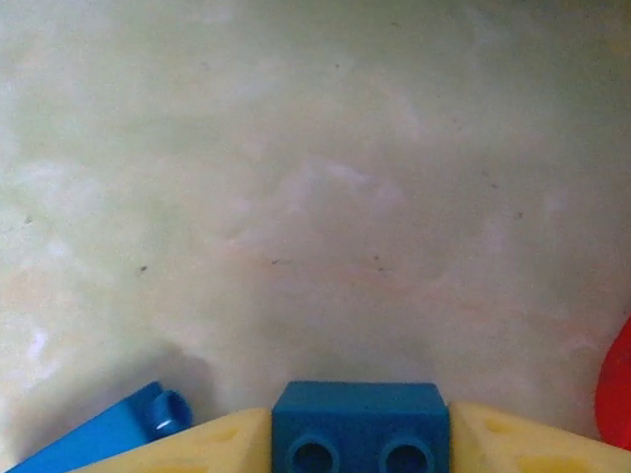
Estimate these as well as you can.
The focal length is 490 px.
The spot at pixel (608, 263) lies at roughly 10 cm from the camera.
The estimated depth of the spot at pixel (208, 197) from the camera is 11 cm.
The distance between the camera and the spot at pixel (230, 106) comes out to 11 cm.
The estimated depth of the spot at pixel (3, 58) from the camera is 12 cm.
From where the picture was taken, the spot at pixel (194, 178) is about 11 cm away.
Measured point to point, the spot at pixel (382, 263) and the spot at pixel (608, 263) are 5 cm apart.
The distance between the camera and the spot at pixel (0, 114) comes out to 12 cm.
